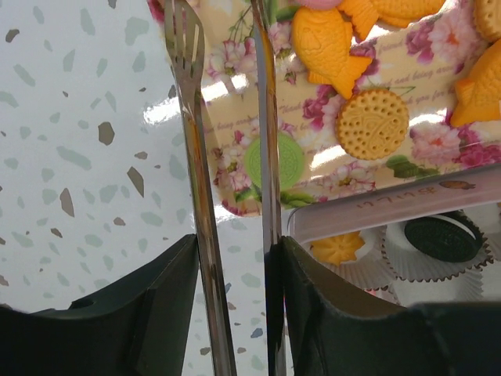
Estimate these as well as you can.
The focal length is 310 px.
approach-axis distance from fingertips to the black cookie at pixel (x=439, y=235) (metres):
0.033
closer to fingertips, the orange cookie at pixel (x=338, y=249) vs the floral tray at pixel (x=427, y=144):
orange cookie
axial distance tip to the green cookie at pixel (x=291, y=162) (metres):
0.083
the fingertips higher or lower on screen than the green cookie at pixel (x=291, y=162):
lower
